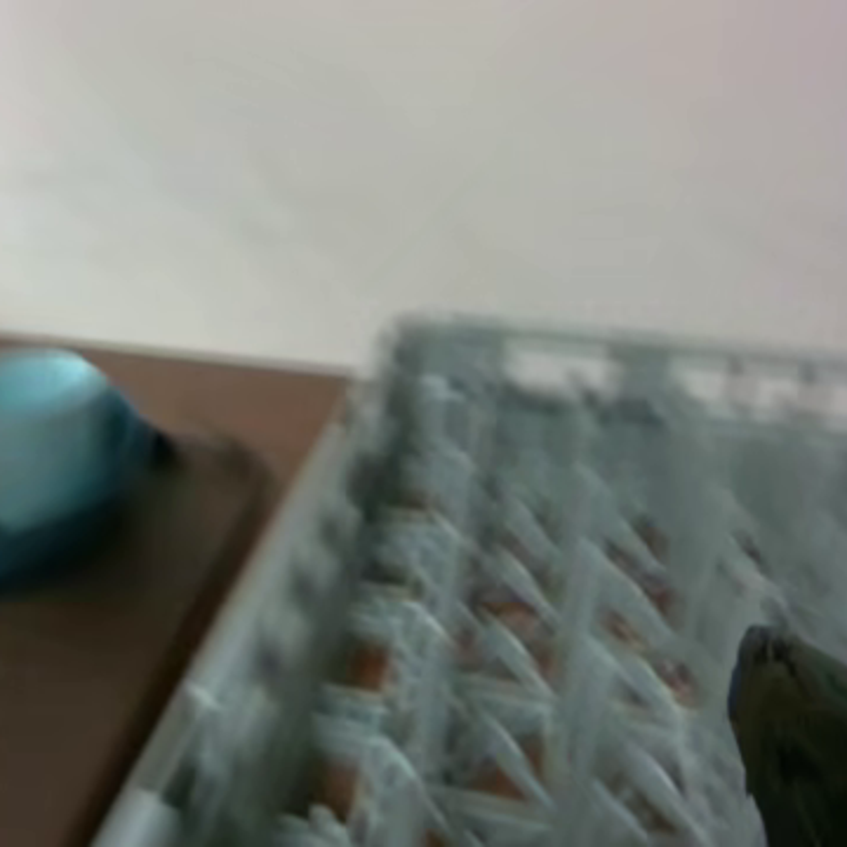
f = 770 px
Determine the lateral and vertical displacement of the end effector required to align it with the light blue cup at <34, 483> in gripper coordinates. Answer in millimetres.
It's 161 millimeters left and 124 millimeters down.

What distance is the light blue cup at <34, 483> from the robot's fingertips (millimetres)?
About 341 millimeters straight-line.

